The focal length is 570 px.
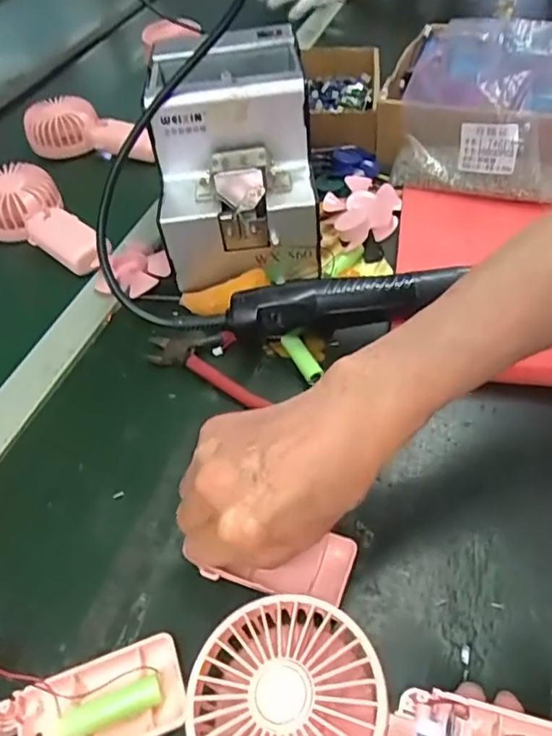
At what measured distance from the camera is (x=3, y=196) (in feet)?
1.842

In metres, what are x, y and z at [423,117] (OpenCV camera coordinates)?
(0.143, -0.243, 0.549)

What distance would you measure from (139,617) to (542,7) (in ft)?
3.345

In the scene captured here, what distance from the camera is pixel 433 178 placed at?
0.530 m

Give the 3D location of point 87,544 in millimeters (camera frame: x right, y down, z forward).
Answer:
(-118, 110, 353)

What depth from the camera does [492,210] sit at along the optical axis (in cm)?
49.9

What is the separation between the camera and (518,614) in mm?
303

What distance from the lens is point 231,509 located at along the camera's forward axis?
0.863ft

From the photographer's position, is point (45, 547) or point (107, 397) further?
point (107, 397)

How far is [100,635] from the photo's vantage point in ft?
1.034

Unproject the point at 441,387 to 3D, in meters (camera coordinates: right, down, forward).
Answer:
(0.082, 0.010, 0.281)

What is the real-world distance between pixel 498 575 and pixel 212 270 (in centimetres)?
30.9

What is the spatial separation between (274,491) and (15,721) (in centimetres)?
17.4

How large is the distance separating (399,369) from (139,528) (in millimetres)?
193

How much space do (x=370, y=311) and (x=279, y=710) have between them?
268 mm

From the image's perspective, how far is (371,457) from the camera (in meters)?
0.284

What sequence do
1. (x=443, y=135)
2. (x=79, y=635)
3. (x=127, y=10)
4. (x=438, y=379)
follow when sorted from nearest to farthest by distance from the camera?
1. (x=438, y=379)
2. (x=79, y=635)
3. (x=443, y=135)
4. (x=127, y=10)

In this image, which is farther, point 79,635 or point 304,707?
point 79,635

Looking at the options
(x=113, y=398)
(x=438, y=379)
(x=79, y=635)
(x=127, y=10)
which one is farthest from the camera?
(x=127, y=10)

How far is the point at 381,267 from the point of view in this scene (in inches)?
19.31

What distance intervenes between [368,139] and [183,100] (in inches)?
9.76

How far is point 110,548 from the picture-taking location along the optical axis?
350 millimetres

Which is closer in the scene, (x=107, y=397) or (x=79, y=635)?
(x=79, y=635)
